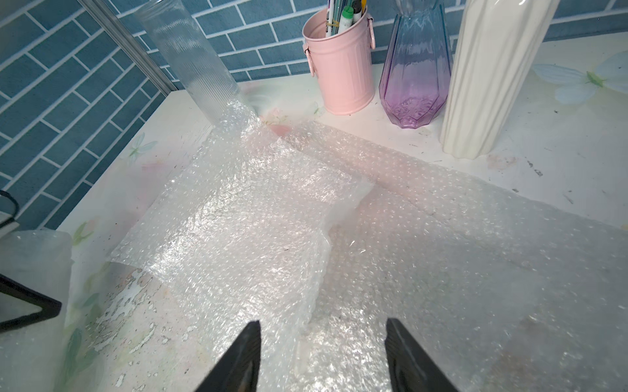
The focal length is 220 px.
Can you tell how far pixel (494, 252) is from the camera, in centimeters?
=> 21.5 cm
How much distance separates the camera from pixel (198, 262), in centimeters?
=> 31.6 cm
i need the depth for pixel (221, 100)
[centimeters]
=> 39.8 cm
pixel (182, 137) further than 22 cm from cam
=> Yes
